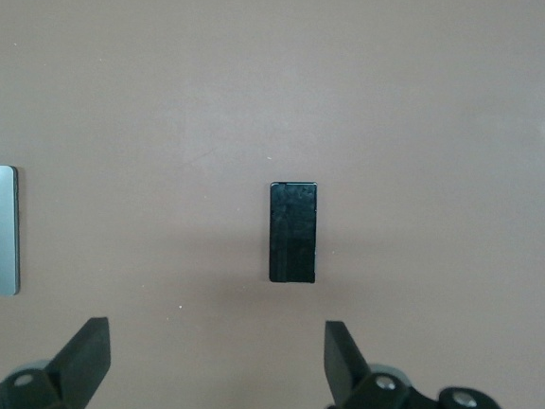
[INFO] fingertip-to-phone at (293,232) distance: 416 millimetres
